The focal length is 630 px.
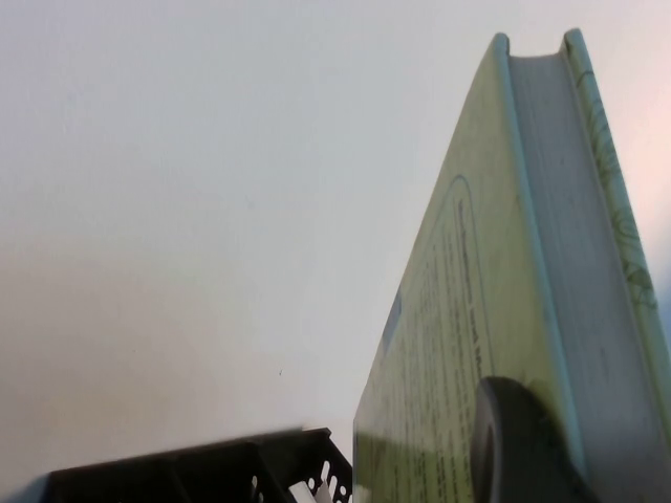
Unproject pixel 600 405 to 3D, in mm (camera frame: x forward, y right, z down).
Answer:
(99, 42, 23)

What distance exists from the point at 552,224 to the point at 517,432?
0.045 m

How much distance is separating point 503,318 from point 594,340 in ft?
0.077

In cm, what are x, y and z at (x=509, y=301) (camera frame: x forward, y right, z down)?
(12.5, 3.5, 0.8)

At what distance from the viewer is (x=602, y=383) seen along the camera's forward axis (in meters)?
0.102

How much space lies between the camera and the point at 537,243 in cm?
11.5

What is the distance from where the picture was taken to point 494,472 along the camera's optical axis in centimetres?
7.8

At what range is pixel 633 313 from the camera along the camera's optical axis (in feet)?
0.353

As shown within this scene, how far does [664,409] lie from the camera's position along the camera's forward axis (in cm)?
9.7

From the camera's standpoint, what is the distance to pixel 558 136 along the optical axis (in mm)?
129

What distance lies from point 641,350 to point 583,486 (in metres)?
0.039

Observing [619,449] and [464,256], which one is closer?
[619,449]

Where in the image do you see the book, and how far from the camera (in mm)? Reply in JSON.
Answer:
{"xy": [461, 315], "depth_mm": 158}

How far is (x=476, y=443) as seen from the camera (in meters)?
0.108

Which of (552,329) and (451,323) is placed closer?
(552,329)

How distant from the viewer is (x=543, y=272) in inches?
4.42
